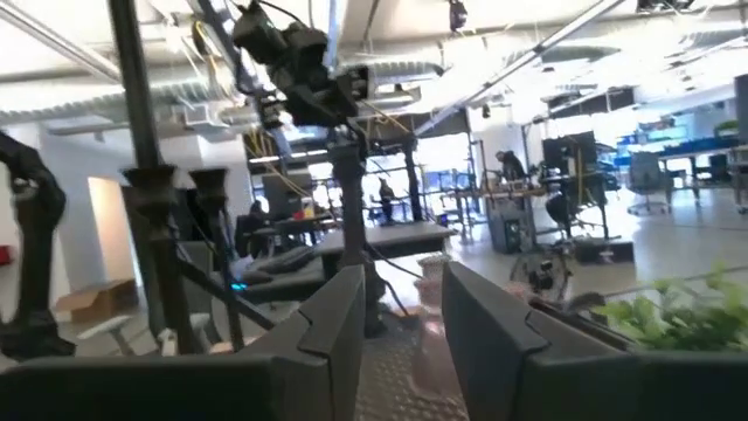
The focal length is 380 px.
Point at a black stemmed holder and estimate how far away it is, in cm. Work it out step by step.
Pixel: (149, 180)
Edge pixels: (149, 167), (173, 331)
Size in pixels = sqrt((173 - 149)**2 + (331 - 167)**2) = 166 px
Physical size ~ 30.8 cm
Distance from the camera = focal length * physical size / size in pixels = 380 * 30.8 / 166 = 70.5 cm
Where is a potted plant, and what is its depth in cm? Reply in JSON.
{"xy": [694, 321], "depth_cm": 38.2}
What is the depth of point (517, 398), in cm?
6.4
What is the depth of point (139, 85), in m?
0.68
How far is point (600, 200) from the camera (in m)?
4.34
